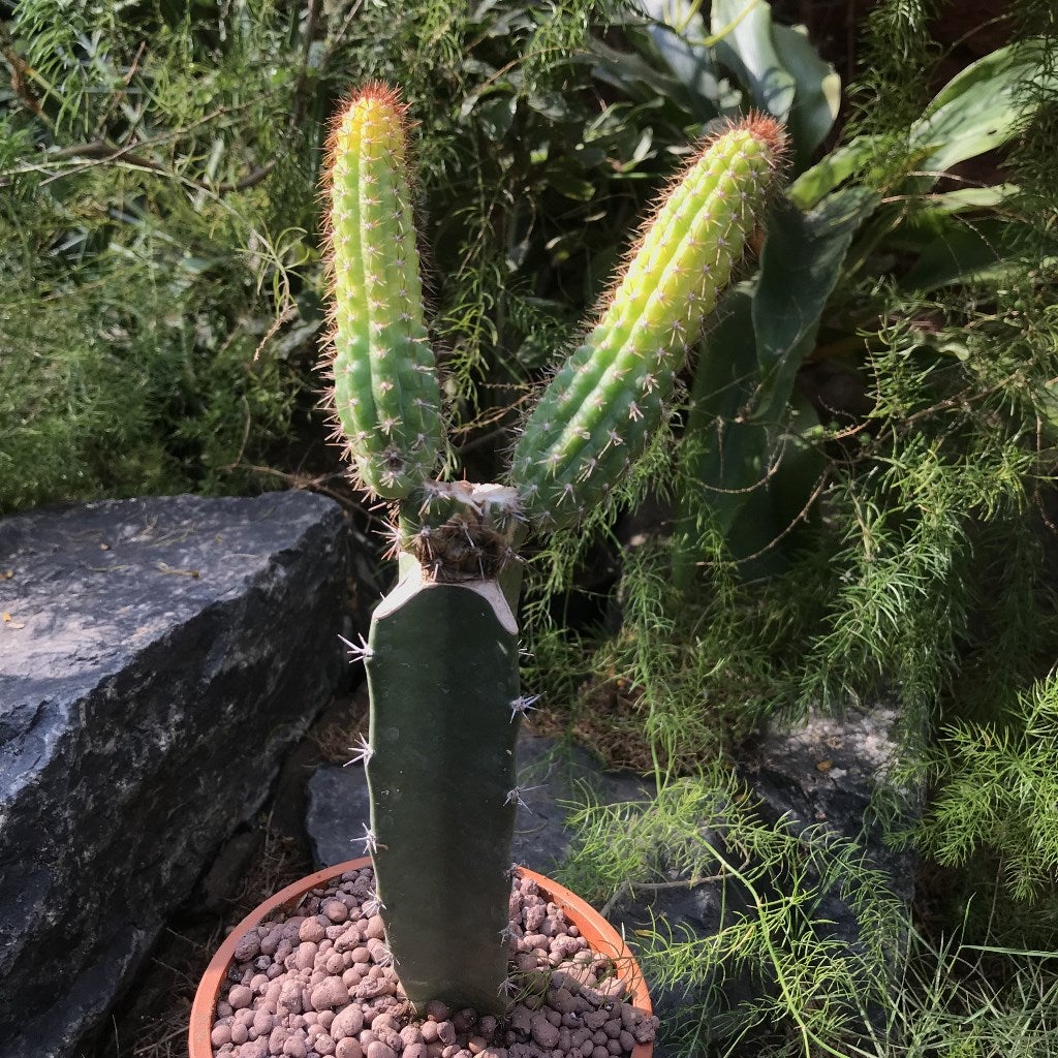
From the look of it, the cactus seen at <486, 524> is 41.1 cm from the camera.
Measured in 3D, the distance from point <598, 391> to the cactus seen at <486, 524> is 5.5 cm.
Comparing point <35, 627> and point <598, 391>, the more distant object is point <35, 627>.
Relative to the camera, point <634, 845> sits at a depth of 57.3 cm.
From point <383, 338> to point <634, 845> it is 26.1 cm.
The picture puts point <383, 338> at a depth of 41.0 cm.
